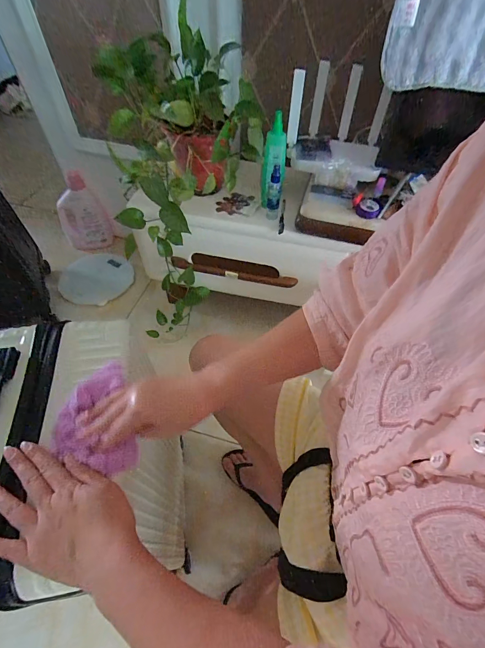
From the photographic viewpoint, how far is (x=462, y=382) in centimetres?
16.7

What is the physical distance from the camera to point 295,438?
517 mm

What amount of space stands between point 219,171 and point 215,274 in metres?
0.246

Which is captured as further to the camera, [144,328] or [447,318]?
[144,328]

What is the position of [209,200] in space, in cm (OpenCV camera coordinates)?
(-8.0, -29.4, 81.2)

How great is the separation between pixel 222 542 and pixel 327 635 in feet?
1.469

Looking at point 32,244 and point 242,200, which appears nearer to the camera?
point 242,200

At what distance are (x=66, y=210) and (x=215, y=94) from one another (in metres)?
0.662

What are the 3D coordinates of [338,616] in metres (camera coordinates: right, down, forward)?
(0.110, 0.338, 0.315)

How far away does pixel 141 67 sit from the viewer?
0.630m

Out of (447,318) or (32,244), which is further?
(32,244)

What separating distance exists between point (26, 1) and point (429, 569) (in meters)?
1.278

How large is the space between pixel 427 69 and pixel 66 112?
0.933 meters

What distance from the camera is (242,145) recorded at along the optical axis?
2.305 ft

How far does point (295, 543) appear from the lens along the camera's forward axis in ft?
1.210

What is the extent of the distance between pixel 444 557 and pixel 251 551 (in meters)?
0.718

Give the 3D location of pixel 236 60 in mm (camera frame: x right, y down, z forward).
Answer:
(-10, -527, 707)

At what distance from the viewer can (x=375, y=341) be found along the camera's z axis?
274mm

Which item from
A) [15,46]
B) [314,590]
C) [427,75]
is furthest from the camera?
[15,46]

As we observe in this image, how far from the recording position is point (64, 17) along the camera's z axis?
0.878m

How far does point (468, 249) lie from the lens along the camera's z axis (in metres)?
0.206

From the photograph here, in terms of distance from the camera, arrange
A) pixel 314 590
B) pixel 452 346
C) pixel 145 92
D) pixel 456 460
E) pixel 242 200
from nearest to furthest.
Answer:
pixel 456 460, pixel 452 346, pixel 314 590, pixel 145 92, pixel 242 200

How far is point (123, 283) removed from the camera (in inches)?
44.80
